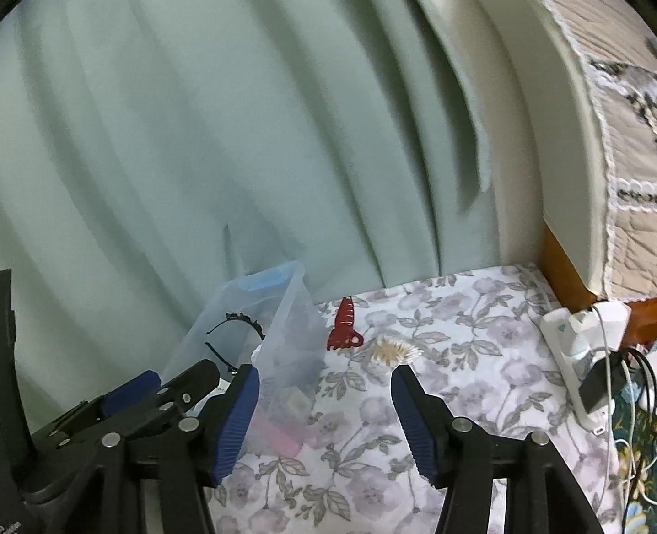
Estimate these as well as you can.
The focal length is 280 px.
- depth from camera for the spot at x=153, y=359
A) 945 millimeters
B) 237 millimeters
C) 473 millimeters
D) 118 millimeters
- C)
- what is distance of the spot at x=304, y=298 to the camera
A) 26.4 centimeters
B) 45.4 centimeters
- B)
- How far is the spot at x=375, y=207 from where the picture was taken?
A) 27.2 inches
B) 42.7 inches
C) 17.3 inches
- C)
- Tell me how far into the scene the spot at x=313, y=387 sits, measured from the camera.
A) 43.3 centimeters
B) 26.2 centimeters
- A)
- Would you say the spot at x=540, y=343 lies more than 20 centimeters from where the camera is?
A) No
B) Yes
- B)
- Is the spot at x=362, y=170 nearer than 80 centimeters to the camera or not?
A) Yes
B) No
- A)
